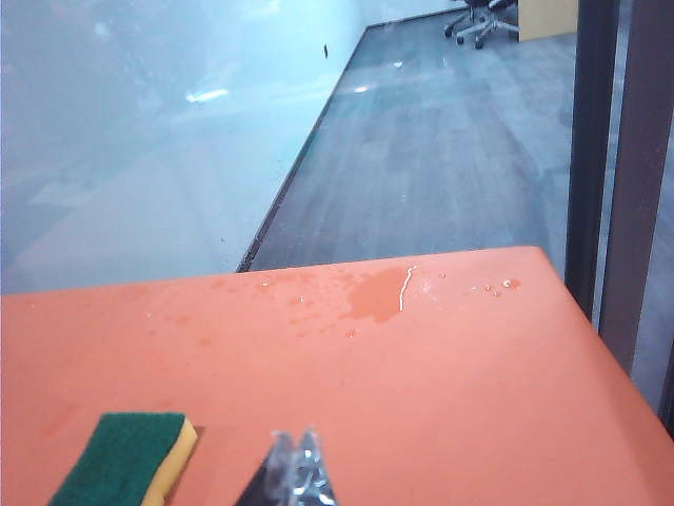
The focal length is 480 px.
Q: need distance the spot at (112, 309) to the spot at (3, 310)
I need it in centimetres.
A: 16.2 cm
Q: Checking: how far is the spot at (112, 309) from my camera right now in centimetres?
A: 54.6 cm
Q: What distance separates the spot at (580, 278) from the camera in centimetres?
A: 60.2 cm
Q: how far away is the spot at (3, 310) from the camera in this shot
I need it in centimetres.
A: 59.1 cm
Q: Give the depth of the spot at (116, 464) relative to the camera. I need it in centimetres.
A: 32.8 cm
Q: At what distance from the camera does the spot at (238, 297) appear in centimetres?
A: 52.1 cm
